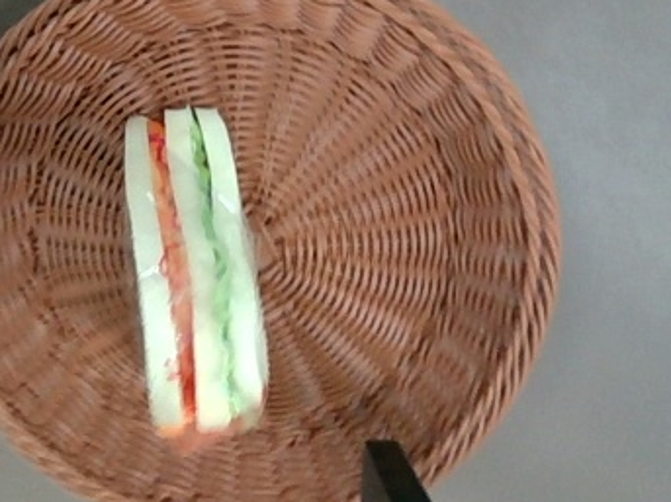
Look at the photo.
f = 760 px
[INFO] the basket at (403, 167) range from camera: 38cm
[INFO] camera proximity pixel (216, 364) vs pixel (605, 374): Pixel (216, 364)
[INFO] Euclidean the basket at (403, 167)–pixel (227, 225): 10cm
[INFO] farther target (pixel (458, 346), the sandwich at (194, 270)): Pixel (458, 346)
